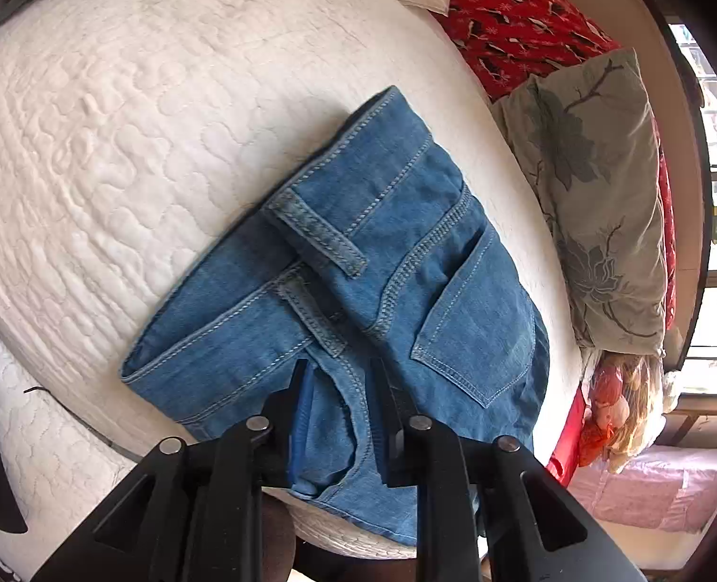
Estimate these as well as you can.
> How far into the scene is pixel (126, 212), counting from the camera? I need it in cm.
10.6 centimeters.
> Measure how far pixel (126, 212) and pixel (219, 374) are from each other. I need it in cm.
9.5 centimeters.
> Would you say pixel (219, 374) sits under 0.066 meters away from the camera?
Nope.
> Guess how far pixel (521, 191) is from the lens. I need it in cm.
36.1 centimeters.
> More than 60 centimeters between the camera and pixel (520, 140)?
Nope.
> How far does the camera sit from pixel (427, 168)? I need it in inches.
6.1 inches.
